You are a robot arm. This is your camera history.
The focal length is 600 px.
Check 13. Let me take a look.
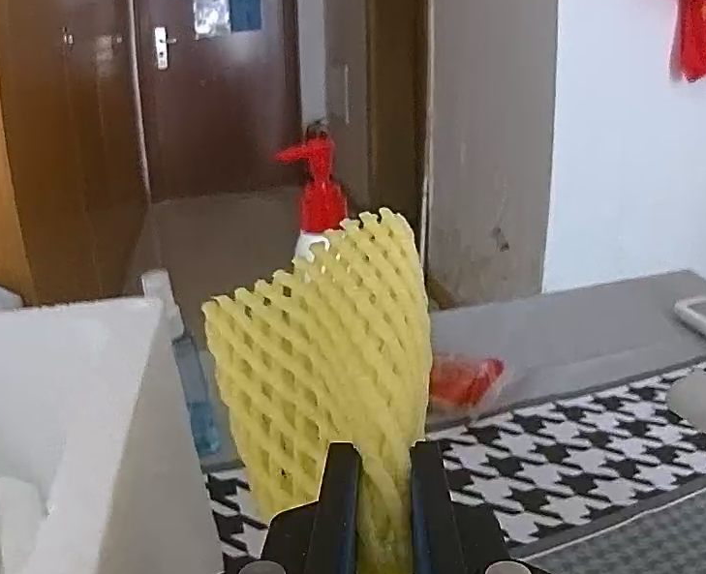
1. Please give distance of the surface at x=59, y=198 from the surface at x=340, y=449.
1.74 m
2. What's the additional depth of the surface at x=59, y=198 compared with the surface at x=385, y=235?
1.42 m
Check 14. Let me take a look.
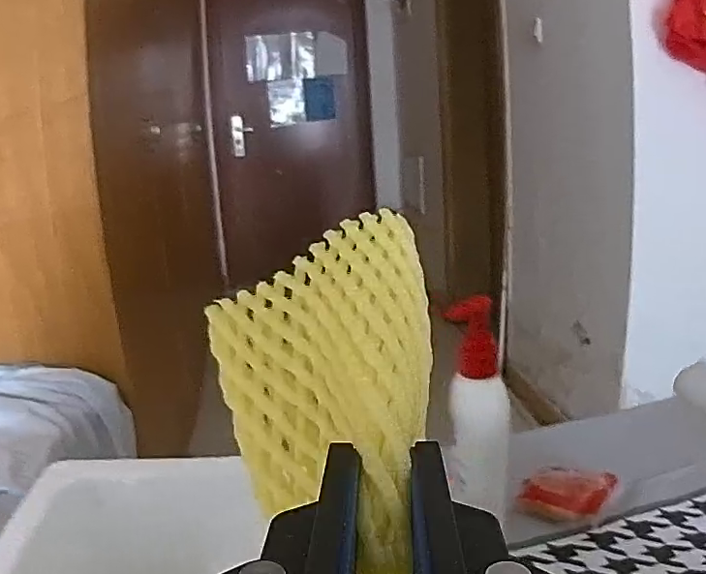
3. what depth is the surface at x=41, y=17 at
1.14 m
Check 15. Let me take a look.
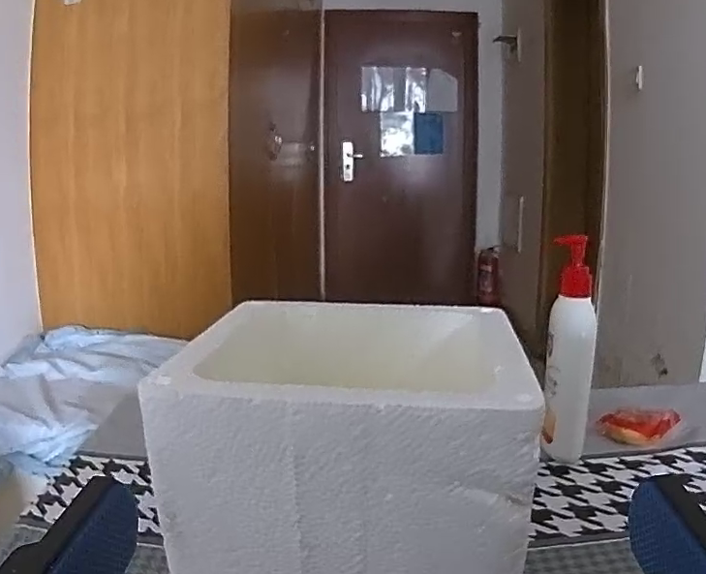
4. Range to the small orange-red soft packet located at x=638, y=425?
0.51 m
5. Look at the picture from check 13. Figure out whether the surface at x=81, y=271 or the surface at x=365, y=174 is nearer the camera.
The surface at x=81, y=271
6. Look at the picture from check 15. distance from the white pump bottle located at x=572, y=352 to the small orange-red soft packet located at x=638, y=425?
0.12 m
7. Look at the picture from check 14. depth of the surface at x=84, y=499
0.27 m
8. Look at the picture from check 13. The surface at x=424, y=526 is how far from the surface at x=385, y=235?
0.11 m
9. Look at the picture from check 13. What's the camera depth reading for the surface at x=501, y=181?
1.65 m
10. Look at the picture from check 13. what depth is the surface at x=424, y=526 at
0.09 m
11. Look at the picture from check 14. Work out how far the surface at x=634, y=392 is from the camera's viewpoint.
1.49 m
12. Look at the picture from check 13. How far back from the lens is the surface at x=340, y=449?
0.12 m
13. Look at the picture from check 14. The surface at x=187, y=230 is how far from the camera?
2.59 m
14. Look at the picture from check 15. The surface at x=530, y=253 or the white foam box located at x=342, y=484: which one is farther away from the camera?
The surface at x=530, y=253
